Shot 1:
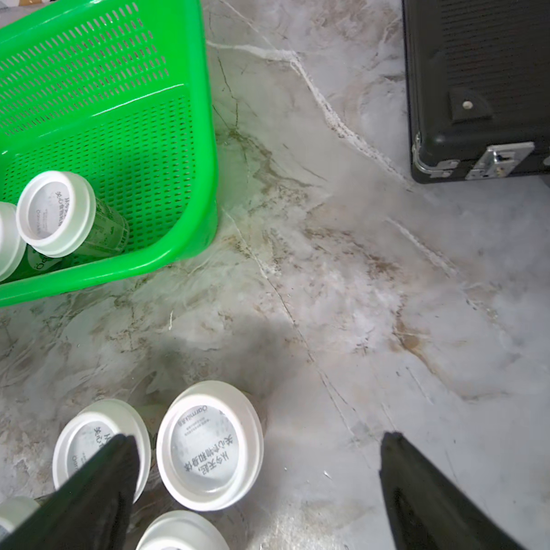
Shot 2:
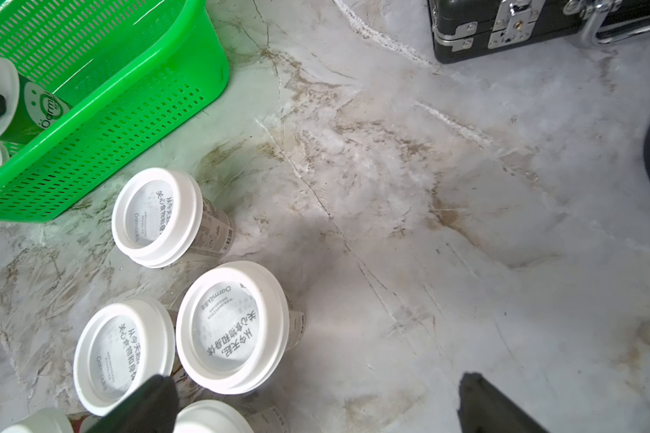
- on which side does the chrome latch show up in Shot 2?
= right
